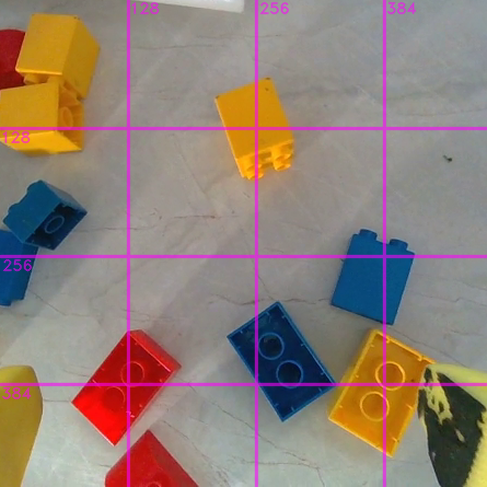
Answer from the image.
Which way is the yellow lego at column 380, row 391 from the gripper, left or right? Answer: Right
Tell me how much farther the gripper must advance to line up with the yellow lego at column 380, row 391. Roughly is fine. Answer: 79mm
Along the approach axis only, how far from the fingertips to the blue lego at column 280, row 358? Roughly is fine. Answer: 94mm
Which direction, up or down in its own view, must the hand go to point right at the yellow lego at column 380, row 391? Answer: Down
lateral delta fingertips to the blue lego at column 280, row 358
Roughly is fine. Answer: Right by 27mm
